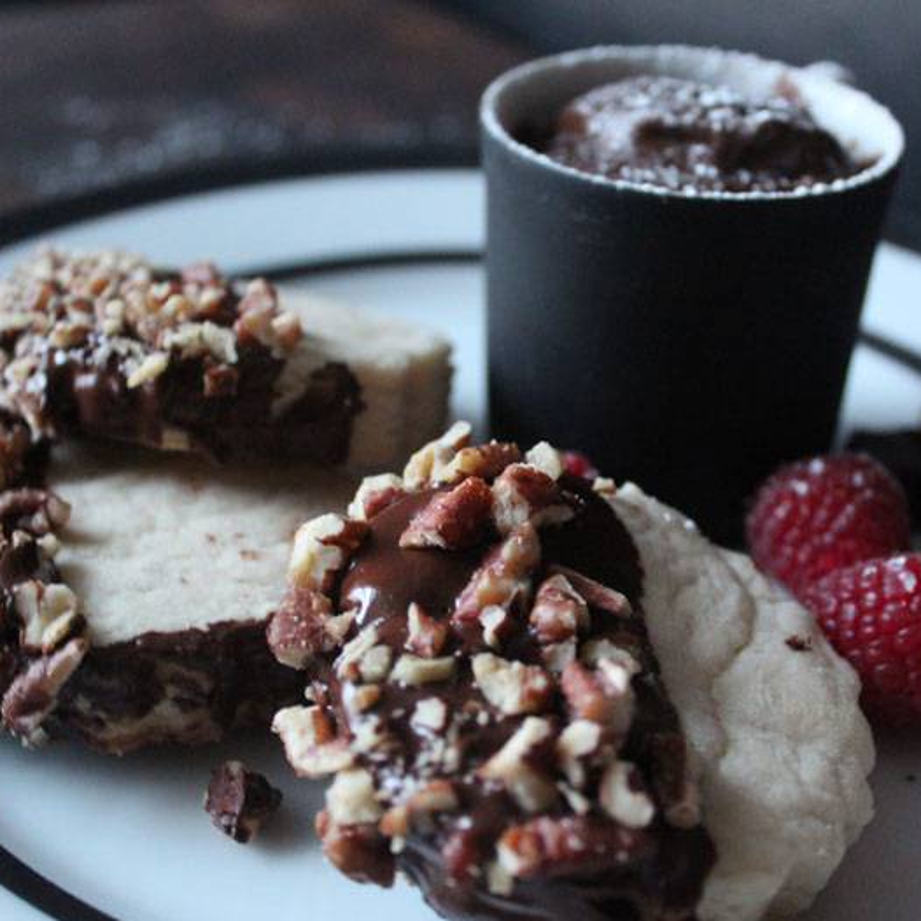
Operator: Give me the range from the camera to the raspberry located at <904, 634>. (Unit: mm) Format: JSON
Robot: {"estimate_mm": 278}
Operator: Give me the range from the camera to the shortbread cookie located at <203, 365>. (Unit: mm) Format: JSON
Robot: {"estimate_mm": 283}
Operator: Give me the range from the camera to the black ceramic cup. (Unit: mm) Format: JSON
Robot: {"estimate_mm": 296}
